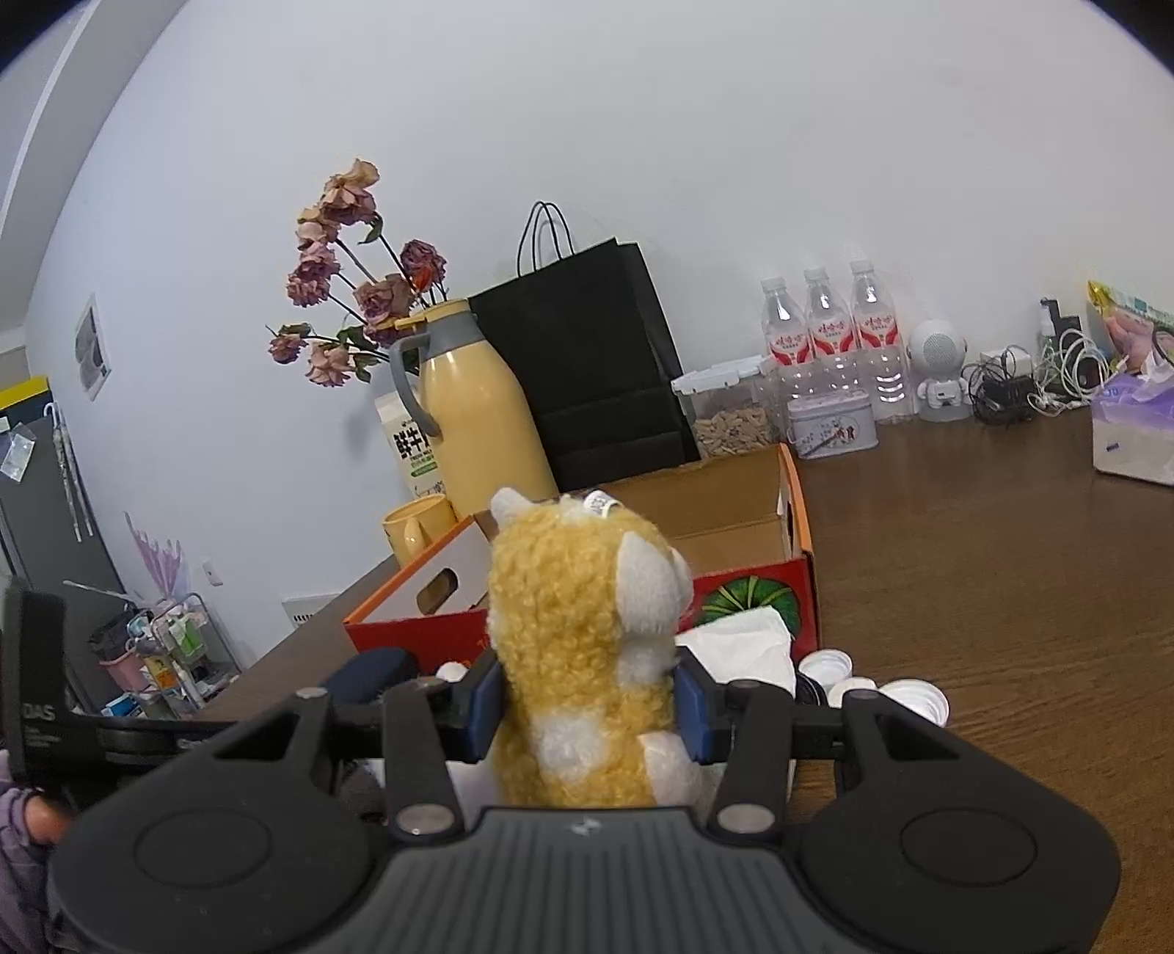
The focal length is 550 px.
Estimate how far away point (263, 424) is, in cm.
112.8
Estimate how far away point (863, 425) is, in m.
0.58
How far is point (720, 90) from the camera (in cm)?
56.2
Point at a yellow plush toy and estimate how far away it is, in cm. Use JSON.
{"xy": [588, 624], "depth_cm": 11.2}
